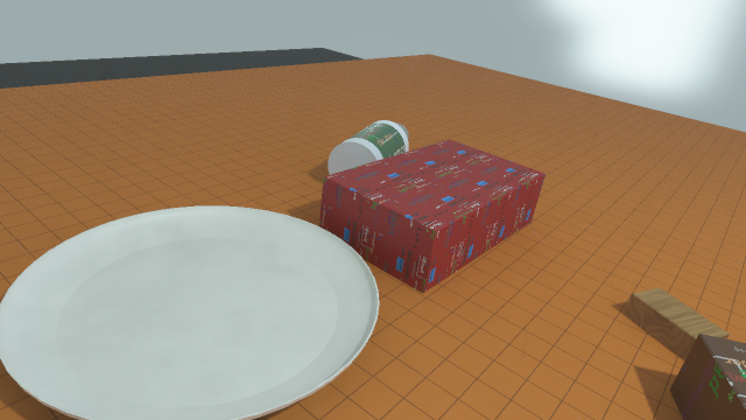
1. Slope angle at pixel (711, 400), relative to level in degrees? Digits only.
90
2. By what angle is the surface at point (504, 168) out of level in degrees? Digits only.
0
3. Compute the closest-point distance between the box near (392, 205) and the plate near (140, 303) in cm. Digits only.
1.8
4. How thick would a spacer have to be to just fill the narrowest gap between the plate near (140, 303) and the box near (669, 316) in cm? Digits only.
19.3
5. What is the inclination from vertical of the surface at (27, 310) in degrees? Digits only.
63
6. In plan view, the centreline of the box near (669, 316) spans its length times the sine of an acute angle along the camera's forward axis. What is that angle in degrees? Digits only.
66
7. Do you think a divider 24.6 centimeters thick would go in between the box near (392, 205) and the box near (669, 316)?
No
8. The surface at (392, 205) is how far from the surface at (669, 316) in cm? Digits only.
20.9
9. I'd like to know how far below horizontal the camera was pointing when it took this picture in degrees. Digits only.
26
